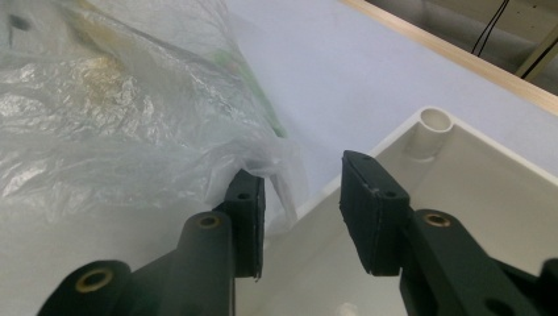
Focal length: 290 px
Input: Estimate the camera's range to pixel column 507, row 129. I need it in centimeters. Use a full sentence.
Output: Pixel column 507, row 129 is at a depth of 25.6 cm.
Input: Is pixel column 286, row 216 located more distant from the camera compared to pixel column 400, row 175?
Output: no
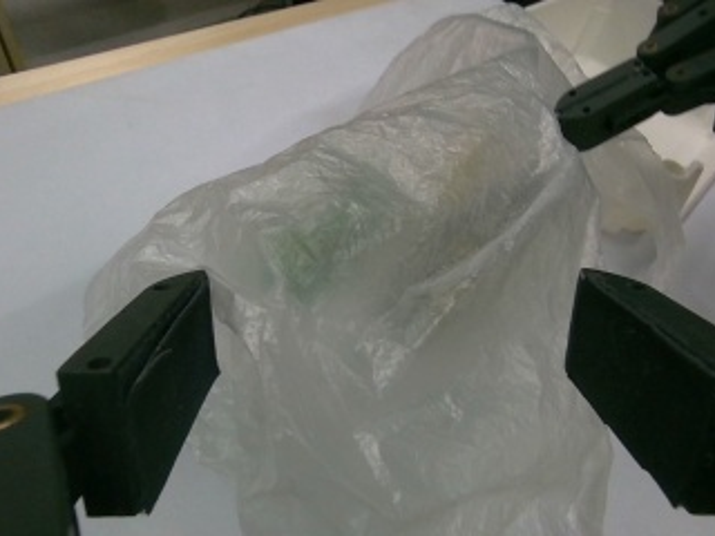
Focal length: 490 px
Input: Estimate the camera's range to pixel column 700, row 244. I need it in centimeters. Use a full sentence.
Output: Pixel column 700, row 244 is at a depth of 40.4 cm.
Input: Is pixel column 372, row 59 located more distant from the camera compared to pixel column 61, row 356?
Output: yes
